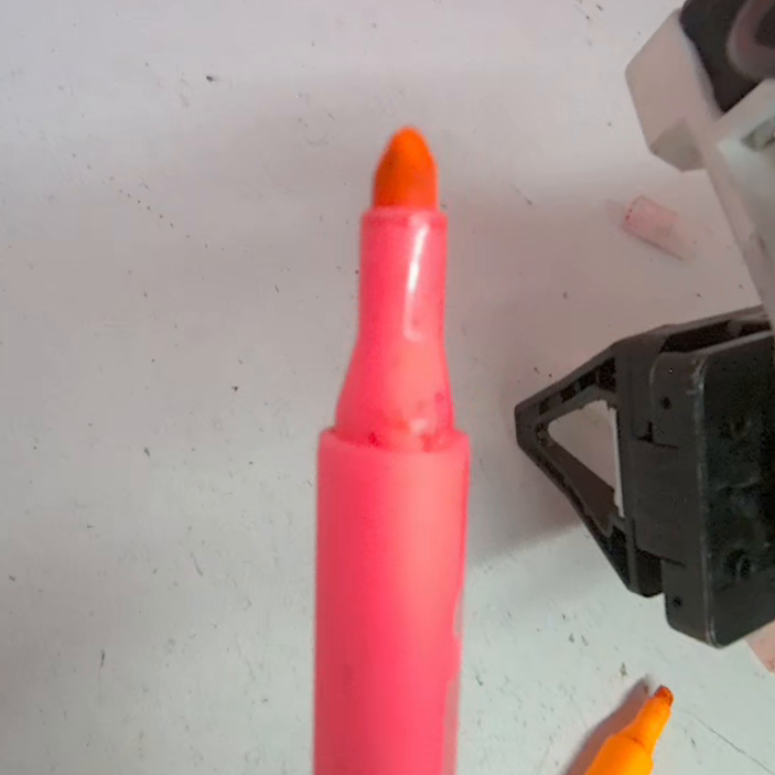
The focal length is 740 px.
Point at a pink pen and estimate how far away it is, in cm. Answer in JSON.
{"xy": [394, 454], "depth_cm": 6.3}
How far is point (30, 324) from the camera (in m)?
0.231
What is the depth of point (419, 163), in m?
0.067
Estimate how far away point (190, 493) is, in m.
0.224
